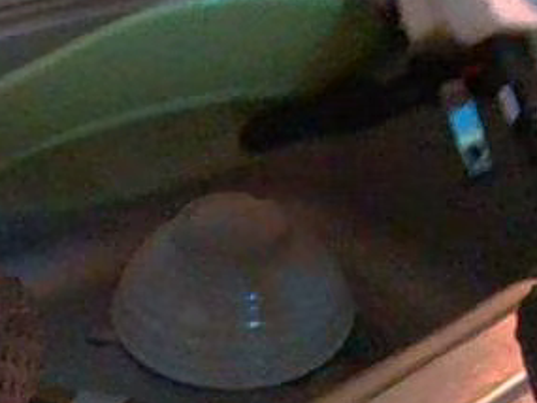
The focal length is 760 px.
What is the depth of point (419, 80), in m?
0.247
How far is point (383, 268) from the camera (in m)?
0.514
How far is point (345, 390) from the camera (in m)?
0.179
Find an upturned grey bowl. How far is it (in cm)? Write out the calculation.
Position in the image: (234, 292)
Edge pixels: (152, 236), (313, 370)
Size in pixels = √((313 - 152)² + (370 - 236)²) = 209 px
Real size ≈ 13.1 cm
Distance = focal length · real size / size in pixels = 760 · 13.1 / 209 = 47.6 cm
